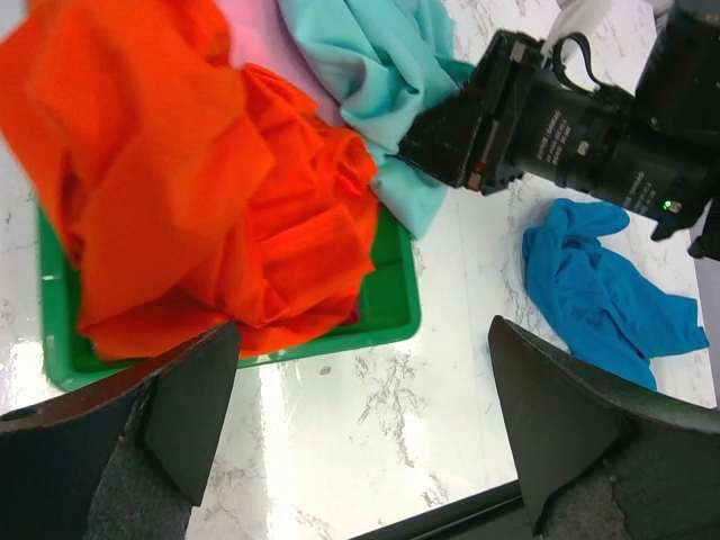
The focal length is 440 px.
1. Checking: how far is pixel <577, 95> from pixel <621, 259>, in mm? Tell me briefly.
As the crow flies, pixel <577, 95> to pixel <621, 259> is 382 mm.
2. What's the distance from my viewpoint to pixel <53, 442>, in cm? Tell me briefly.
Measured from the camera, pixel <53, 442> is 6.1 cm away.
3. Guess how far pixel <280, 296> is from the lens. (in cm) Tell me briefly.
The estimated depth of pixel <280, 296> from the camera is 26.5 cm.
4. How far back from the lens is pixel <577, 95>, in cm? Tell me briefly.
The depth of pixel <577, 95> is 26.2 cm.
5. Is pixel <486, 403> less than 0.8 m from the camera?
yep
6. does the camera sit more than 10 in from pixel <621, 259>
yep
